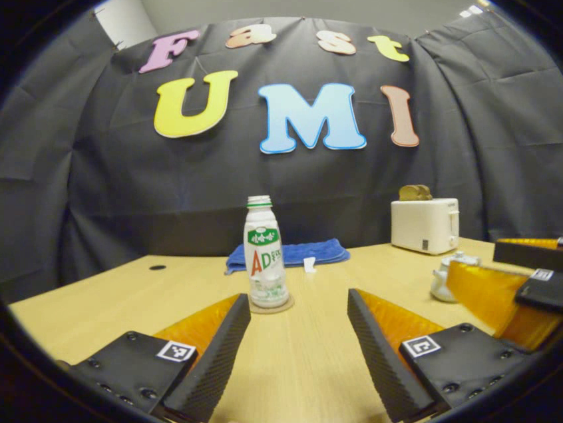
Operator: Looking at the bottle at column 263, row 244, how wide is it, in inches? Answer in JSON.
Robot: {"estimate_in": 2.5}
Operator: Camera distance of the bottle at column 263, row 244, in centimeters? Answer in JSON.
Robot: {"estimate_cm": 33.1}
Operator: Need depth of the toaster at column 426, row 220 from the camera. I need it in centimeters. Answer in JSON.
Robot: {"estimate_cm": 49.4}
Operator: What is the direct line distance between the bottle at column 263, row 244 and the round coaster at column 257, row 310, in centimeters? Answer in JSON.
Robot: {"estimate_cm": 14.4}
